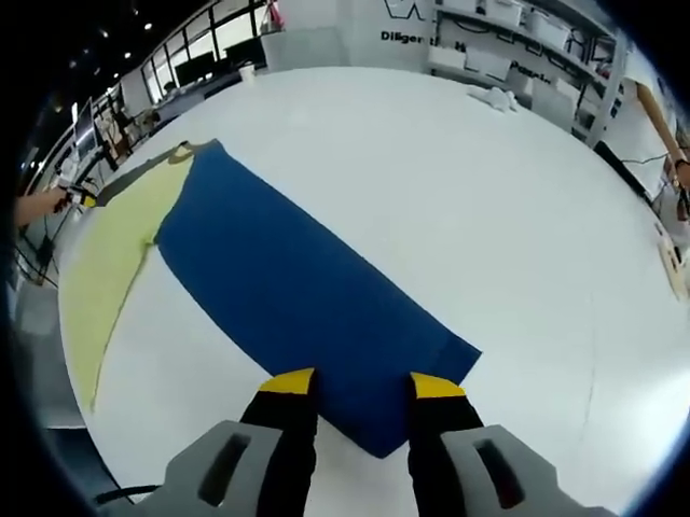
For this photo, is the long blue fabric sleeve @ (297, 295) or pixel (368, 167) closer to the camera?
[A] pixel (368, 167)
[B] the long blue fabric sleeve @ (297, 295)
B
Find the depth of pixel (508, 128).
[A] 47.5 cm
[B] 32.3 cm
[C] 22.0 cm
B
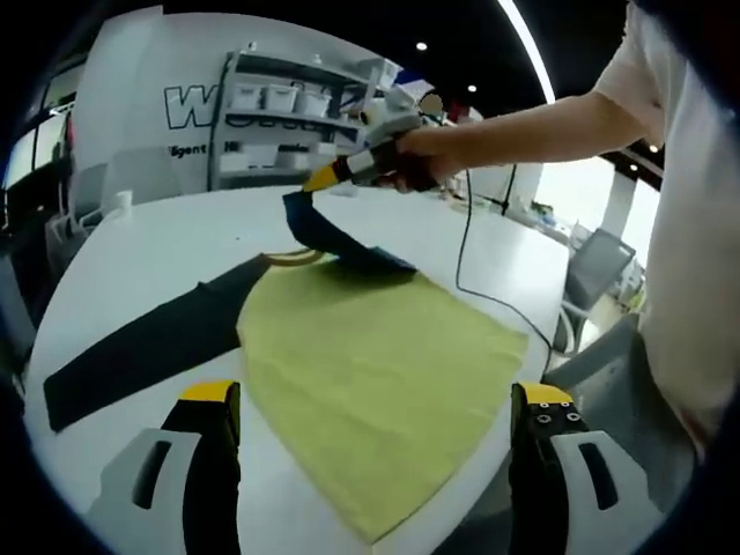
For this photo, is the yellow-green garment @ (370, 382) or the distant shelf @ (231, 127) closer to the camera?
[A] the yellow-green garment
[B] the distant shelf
A
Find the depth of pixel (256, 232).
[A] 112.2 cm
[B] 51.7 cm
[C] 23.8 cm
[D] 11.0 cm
B
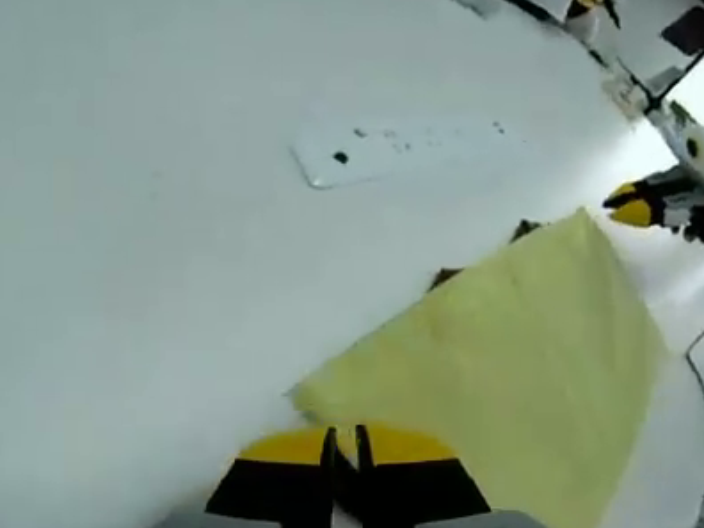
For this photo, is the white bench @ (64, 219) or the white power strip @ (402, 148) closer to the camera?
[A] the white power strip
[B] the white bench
B
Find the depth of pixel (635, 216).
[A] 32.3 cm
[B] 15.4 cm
A
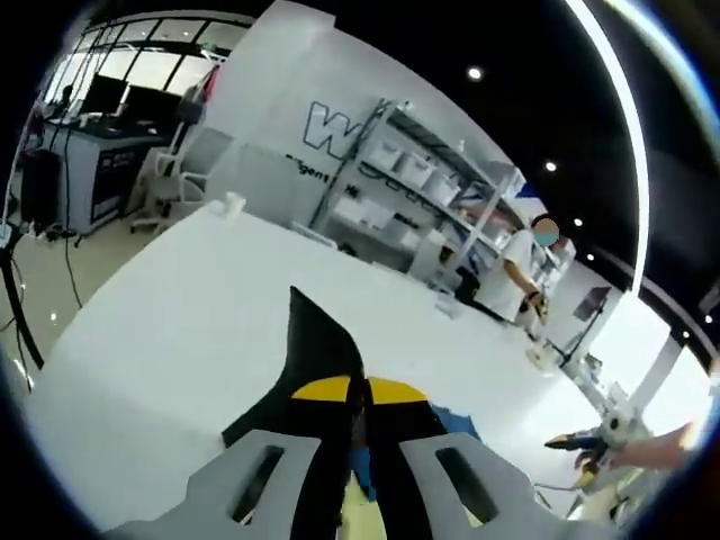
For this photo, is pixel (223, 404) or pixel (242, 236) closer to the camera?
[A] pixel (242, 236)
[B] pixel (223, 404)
B
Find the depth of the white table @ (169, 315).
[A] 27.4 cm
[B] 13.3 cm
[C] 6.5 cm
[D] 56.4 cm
A
